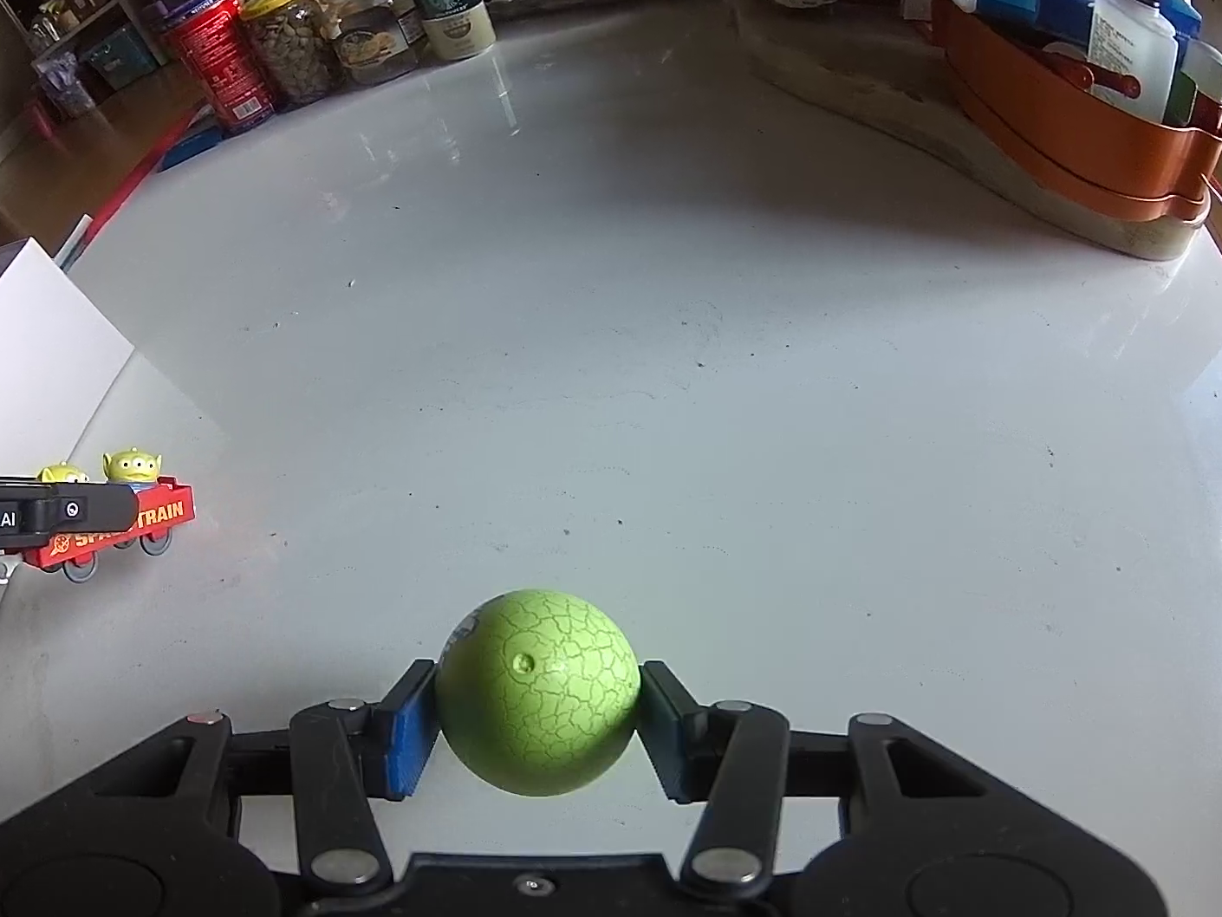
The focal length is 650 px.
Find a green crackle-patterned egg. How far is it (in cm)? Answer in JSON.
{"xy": [535, 673], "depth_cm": 11.0}
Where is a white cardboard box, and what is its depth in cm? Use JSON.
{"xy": [5, 368], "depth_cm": 27.6}
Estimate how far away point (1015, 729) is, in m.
0.167
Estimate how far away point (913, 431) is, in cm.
22.1
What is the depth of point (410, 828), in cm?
20.3
